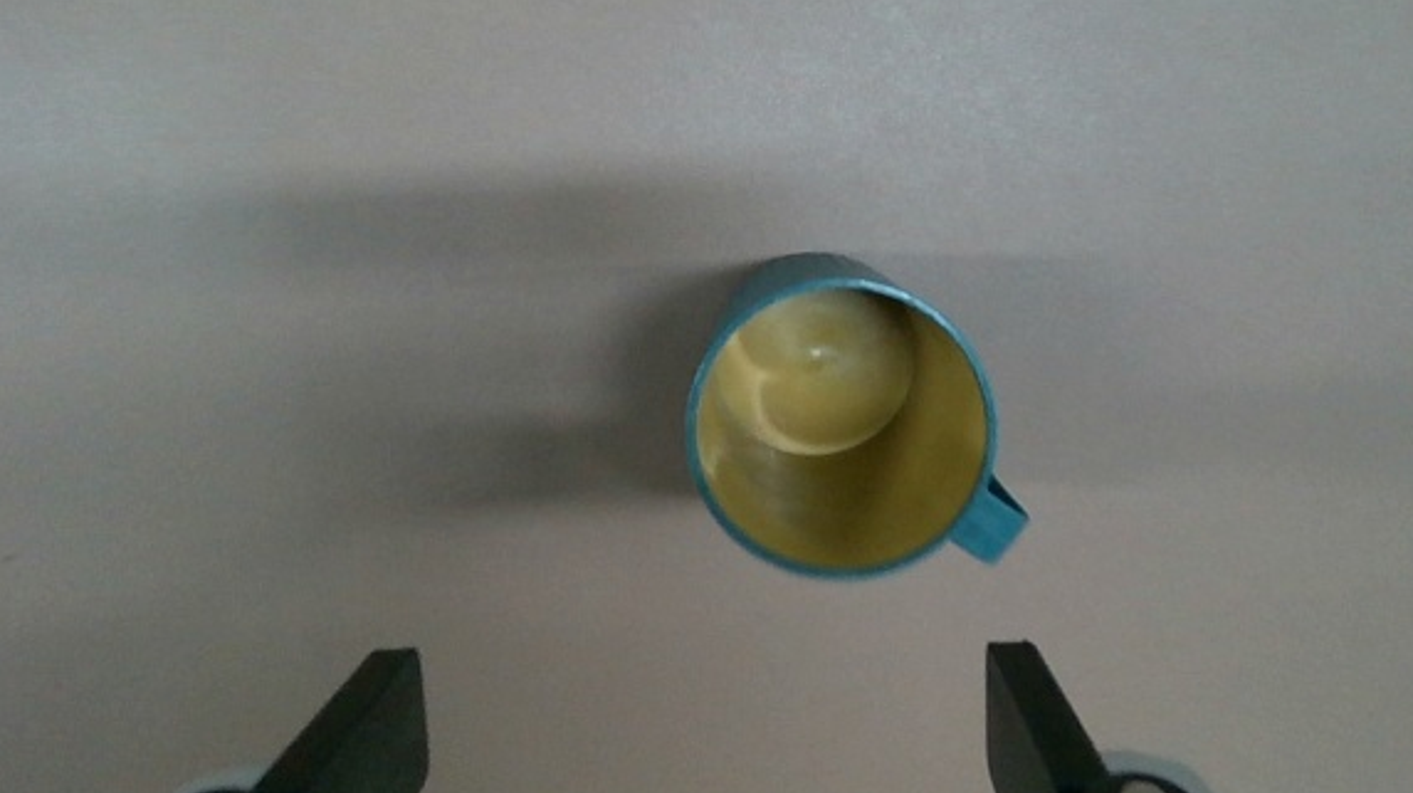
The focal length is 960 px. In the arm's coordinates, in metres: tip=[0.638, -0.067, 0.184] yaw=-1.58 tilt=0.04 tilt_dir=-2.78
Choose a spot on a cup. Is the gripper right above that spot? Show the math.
Cup: pixel (841, 423)
Spot straight below the gripper: (729, 406)
Offset right in the picture: about 0.039 m
Offset up in the picture: about -0.008 m
Picture right, in the arm's axes = (cos(yaw), sin(yaw)) = (cos(-1.58), sin(-1.58)) = (-0.009, -1.000)
Picture up, in the arm's axes = (-sin(yaw), cos(yaw)) = (1.000, -0.009)
Move = offset right * picture right + offset up * picture up = 0.039 * (-0.009, -1.000) + (-0.008) * (1.000, -0.009) = (-0.008, -0.039) m
Goal = tip + move = (0.638, -0.067) + (-0.008, -0.039) = (0.630, -0.106) m
Distance to move = sqrt((-0.008)^2 + (-0.039)^2) = 0.040 m
Lined up (within 0.02 m)? 0.040 >= 0.02, so no
